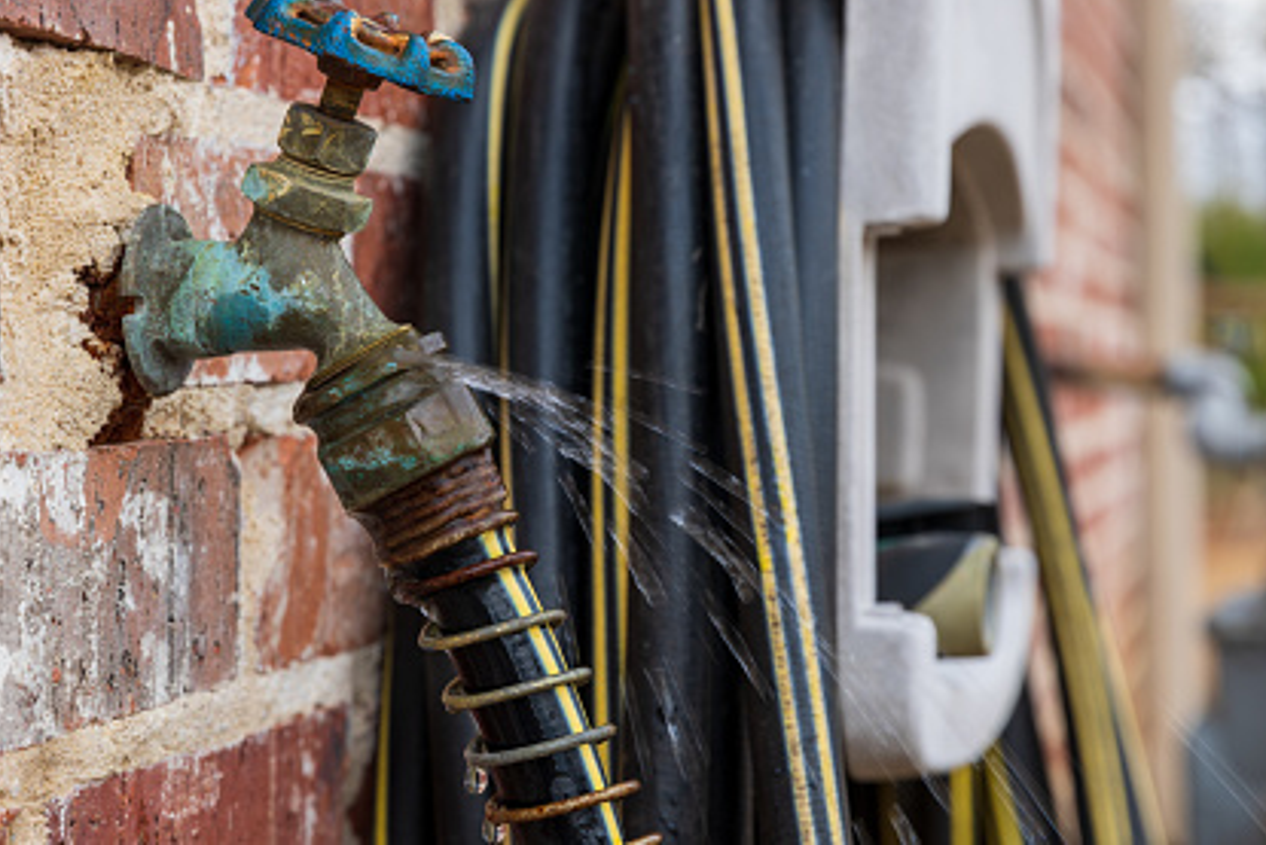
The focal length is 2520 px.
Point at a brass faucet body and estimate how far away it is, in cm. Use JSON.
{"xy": [300, 309], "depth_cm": 60.3}
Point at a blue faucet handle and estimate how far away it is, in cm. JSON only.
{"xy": [364, 41], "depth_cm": 58.5}
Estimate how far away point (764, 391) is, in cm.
68.5
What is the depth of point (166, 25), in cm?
62.4
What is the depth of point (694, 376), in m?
0.697
